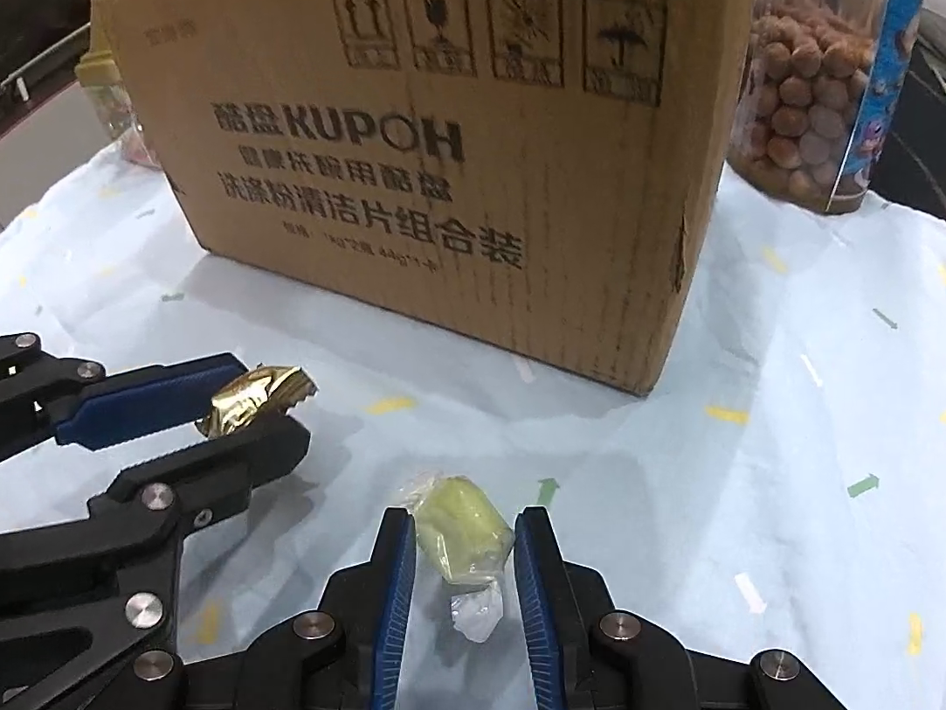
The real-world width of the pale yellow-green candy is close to 1.9 centimeters.
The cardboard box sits 12.3 centimeters from the camera.
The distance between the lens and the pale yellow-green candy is 11.9 centimeters.
